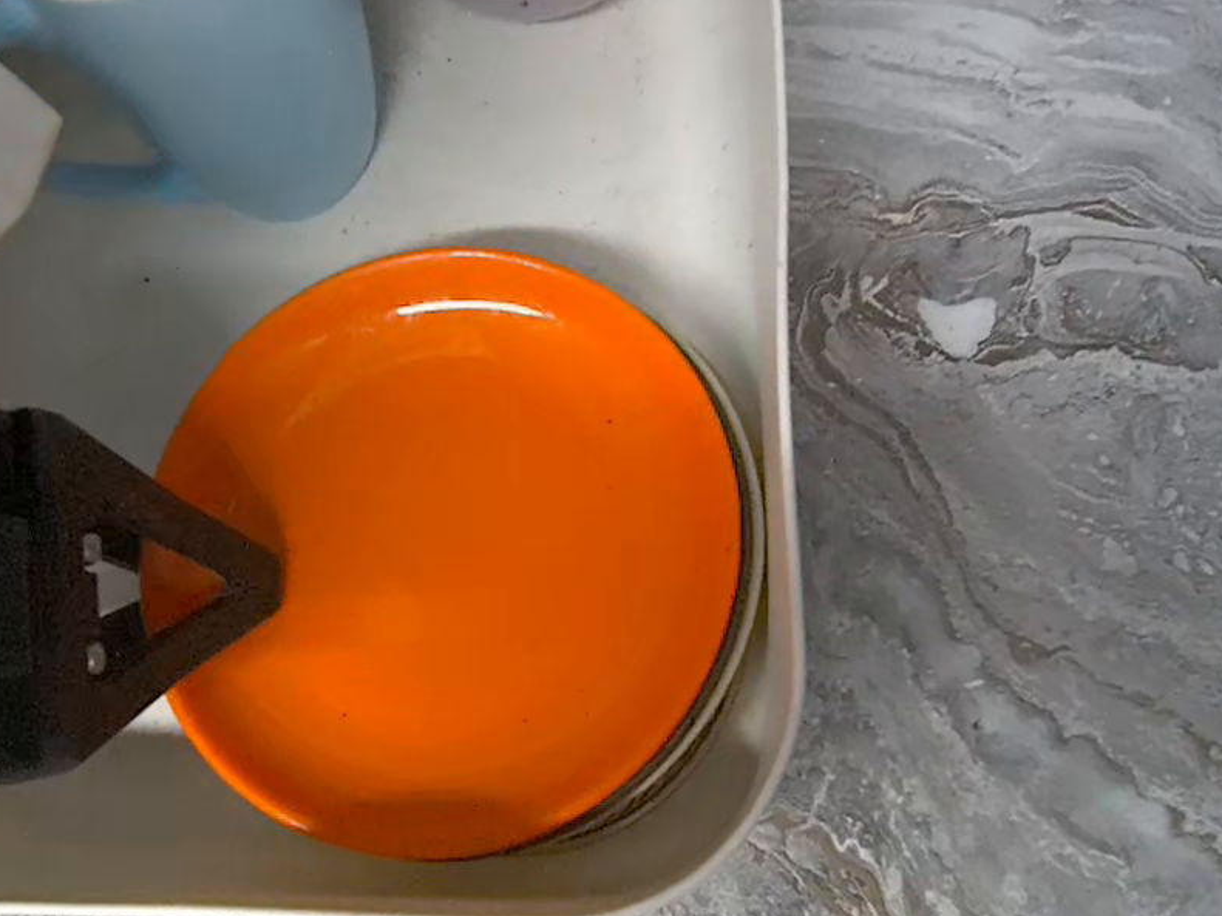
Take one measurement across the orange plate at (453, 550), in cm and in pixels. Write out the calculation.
Actual size ~ 15.0 cm
Opposite edges: (447, 249), (472, 860)
Size in the image = sqrt((472 - 447)**2 + (860 - 249)**2) = 612 px
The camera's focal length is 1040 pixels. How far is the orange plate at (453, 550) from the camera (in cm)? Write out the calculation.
Depth = focal length * actual size / size in the image = 1040 * 15.0 / 612 = 25.5 cm
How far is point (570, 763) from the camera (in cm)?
24.8
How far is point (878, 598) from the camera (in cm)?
28.3
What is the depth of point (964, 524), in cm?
28.5
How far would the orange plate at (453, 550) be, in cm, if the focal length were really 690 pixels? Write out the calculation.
Depth = focal length * actual size / size in the image = 690 * 15.0 / 612 = 16.9 cm
